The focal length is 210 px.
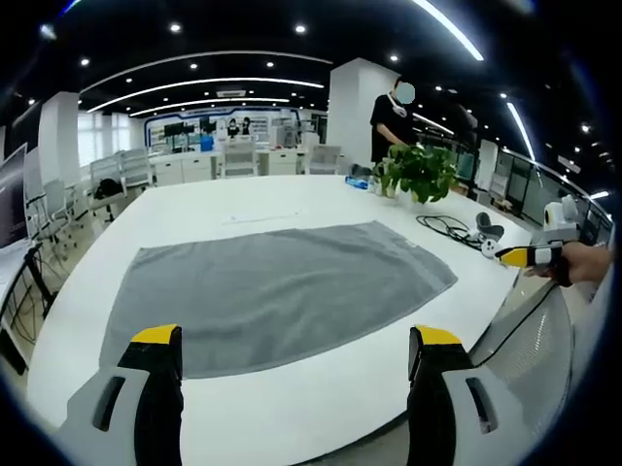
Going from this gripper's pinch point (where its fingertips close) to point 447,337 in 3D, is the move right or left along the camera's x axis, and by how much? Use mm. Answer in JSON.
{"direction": "right", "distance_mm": 78}

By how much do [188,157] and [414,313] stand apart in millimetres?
2847

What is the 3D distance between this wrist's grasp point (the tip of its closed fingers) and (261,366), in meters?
0.154

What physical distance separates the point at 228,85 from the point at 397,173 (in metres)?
6.033

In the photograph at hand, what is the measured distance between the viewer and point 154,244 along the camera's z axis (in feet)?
1.424

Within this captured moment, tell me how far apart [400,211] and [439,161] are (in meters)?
0.280

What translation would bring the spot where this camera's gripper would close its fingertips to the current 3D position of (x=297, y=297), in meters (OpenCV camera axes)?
(-0.009, 0.052, 0.211)

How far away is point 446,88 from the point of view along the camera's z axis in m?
2.630

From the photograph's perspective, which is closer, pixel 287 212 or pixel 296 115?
pixel 287 212

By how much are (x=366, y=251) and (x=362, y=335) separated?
0.811ft

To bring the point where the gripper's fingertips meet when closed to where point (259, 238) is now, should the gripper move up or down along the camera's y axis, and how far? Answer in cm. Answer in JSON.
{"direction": "up", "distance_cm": 4.5}

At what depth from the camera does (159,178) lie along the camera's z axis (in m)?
2.178

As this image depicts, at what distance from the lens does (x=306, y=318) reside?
0.295m

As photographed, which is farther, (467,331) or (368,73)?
(368,73)

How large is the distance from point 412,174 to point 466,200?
3.415ft

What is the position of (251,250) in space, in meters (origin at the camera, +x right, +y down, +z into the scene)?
(-0.120, 0.033, 0.450)

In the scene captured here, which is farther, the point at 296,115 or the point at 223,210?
the point at 296,115

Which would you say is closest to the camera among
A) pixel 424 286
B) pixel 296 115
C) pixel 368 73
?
pixel 424 286

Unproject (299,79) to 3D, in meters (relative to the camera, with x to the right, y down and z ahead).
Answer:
(-0.129, -4.021, 4.153)

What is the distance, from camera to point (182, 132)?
4.375 metres

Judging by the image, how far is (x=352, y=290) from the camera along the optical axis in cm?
35.9

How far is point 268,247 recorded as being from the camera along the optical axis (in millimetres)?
471

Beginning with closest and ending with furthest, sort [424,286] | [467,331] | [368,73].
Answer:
[467,331]
[424,286]
[368,73]

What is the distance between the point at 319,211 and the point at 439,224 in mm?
499

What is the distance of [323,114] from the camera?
5.677 metres

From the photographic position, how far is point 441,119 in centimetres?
387.2

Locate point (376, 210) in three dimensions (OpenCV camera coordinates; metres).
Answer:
(0.282, -0.102, 0.773)
